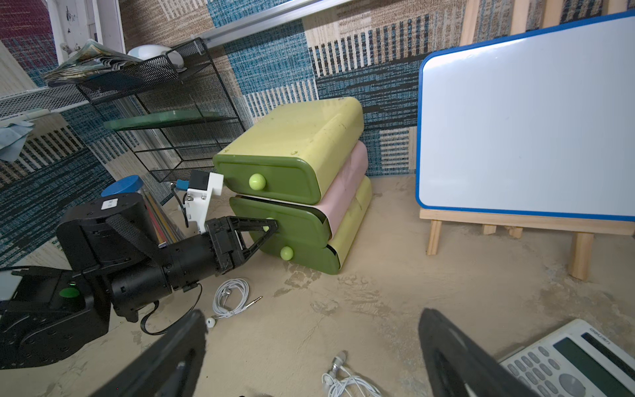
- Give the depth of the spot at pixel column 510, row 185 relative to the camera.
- 30.7 centimetres.
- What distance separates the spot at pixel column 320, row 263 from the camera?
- 39.9 centimetres.
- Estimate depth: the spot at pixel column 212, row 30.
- 50.9 centimetres.
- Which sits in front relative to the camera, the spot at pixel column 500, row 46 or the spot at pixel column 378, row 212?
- The spot at pixel column 500, row 46.
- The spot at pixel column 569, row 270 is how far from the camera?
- 31.2 centimetres.
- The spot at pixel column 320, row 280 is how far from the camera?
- 41.0 centimetres.
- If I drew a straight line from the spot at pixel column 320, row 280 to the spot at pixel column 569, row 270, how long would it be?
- 36.4 centimetres.
